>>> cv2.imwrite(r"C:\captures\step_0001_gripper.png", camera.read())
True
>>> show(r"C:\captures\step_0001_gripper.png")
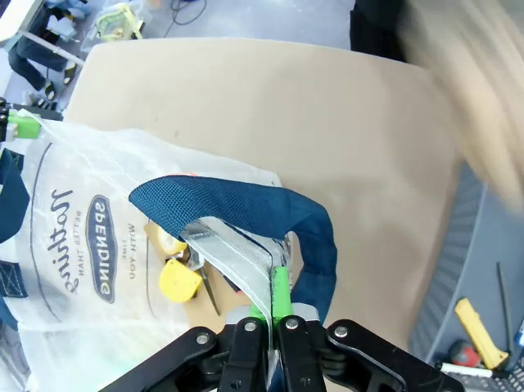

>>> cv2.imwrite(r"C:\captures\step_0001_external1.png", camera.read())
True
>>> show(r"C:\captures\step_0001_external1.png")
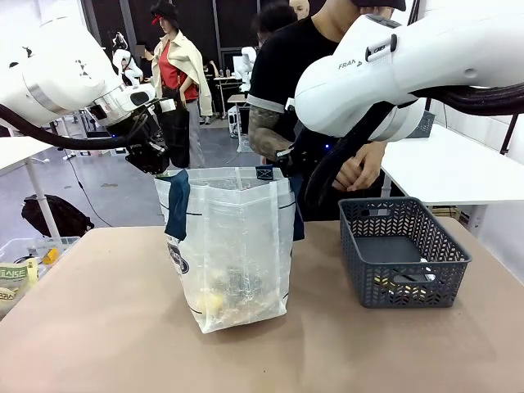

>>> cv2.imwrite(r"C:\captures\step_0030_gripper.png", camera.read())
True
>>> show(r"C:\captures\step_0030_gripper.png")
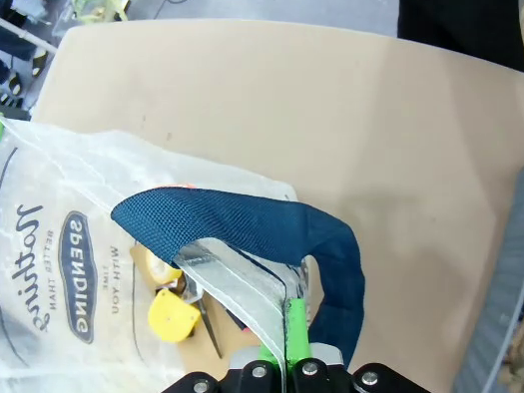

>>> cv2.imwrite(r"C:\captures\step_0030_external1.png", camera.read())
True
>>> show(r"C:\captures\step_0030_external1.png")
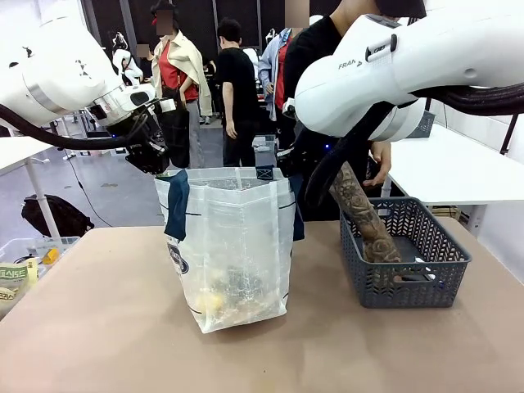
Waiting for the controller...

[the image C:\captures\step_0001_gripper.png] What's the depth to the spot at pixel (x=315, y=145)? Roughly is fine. Roughly 371 mm from the viewpoint.
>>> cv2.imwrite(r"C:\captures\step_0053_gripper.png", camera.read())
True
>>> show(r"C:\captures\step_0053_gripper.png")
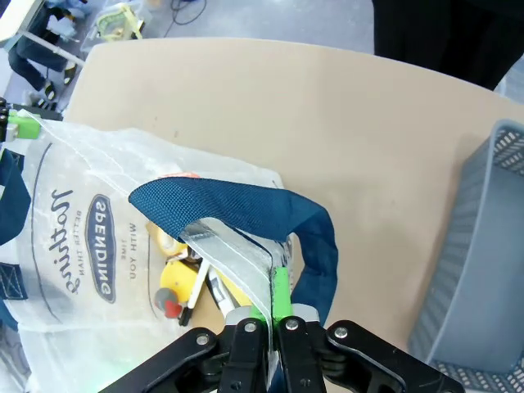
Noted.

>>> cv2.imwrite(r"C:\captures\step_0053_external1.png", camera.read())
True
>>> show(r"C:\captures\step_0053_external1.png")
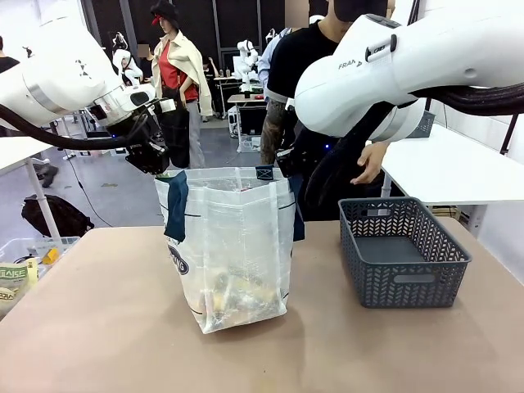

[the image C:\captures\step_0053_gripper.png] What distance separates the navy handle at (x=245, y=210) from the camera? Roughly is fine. Looks like 131 mm.
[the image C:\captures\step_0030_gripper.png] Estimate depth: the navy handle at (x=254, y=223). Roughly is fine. Somewhere near 138 mm.
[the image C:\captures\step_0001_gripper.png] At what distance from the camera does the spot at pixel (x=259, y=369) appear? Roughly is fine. It's roughly 80 mm from the lens.
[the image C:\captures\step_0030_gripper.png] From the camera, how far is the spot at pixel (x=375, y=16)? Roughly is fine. About 1274 mm.
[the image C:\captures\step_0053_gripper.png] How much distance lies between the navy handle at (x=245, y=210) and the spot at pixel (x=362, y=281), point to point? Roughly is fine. 248 mm or so.
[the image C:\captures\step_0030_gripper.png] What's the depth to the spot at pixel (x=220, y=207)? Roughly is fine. The camera is 132 mm from the spot at pixel (x=220, y=207).
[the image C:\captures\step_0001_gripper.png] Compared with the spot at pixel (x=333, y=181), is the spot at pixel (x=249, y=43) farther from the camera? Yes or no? yes
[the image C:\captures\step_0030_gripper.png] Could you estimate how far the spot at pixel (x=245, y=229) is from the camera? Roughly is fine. It's about 136 mm away.
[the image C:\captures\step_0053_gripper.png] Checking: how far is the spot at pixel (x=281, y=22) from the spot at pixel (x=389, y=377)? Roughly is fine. It comes to 1650 mm.
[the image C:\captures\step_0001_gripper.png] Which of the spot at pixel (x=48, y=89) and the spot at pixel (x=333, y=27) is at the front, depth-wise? The spot at pixel (x=333, y=27) sits closer.
